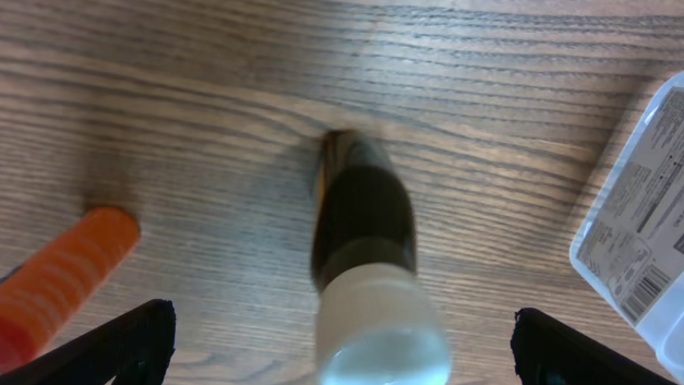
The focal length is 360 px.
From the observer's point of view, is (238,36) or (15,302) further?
(238,36)

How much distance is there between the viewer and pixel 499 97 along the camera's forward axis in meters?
0.16

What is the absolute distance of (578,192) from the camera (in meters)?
0.18

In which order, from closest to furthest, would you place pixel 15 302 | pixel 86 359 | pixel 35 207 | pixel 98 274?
pixel 86 359, pixel 15 302, pixel 98 274, pixel 35 207

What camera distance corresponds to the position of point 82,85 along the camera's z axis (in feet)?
0.50

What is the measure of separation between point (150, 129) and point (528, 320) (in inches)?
6.44

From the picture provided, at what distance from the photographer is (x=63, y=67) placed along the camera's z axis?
14.8cm

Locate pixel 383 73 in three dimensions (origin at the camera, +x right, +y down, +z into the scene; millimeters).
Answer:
(18, -52, 155)

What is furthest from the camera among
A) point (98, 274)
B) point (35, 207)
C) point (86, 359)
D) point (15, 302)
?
point (35, 207)

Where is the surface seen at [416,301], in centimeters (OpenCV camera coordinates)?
(1.6, 2.3, 7.5)

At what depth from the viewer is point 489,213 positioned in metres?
0.19

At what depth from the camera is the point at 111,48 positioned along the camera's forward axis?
0.480 feet

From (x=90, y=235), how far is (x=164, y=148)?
49 millimetres

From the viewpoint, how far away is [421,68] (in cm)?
15.5

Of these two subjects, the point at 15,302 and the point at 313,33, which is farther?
the point at 313,33

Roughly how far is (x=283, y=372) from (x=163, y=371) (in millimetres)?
151

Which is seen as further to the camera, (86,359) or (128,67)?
(128,67)

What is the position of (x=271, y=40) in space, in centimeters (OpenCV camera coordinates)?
(-3.0, -6.3, 14.8)

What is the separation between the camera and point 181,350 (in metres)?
0.21

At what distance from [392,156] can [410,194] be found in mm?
23

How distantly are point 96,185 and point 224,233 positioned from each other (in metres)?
0.06

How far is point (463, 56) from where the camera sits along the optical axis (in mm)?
154

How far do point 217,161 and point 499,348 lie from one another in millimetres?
205
